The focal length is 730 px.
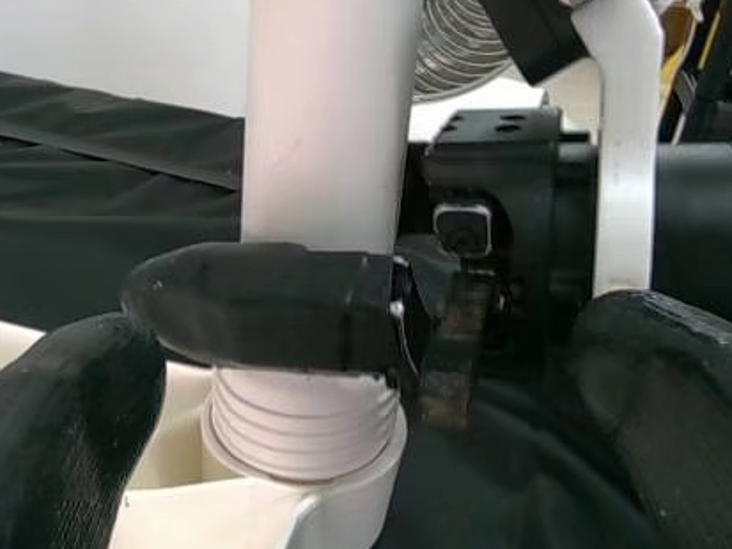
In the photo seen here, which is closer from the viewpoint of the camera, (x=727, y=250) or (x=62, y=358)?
(x=62, y=358)

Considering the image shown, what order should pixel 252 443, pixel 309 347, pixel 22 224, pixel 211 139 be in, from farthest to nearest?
1. pixel 211 139
2. pixel 22 224
3. pixel 252 443
4. pixel 309 347

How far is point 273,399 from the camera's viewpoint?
16.6cm

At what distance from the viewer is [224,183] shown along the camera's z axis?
394 millimetres

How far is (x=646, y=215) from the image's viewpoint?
13.6 cm

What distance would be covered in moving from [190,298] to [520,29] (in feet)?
0.256

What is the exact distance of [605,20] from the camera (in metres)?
0.128

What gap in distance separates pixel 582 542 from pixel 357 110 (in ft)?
0.488

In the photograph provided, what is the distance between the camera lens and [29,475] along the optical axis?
6.1cm

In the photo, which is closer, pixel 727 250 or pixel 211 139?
pixel 727 250

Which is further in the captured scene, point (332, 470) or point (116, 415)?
point (332, 470)

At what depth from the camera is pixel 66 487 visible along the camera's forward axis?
0.066 metres

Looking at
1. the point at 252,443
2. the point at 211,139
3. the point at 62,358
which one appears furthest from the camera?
the point at 211,139

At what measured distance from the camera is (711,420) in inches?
2.93

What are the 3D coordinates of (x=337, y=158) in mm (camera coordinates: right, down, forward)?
(-6, -24, 149)

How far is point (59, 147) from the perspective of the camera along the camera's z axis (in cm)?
41.3

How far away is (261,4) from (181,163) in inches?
11.04

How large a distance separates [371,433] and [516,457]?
8.5 cm

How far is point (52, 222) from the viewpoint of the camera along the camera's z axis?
334 mm

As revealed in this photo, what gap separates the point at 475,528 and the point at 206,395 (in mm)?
89

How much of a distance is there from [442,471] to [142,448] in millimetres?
156

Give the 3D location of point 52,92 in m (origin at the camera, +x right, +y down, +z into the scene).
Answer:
(-0.226, -0.131, 0.495)

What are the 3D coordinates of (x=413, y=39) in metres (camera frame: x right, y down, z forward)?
(0.010, -0.049, 0.149)
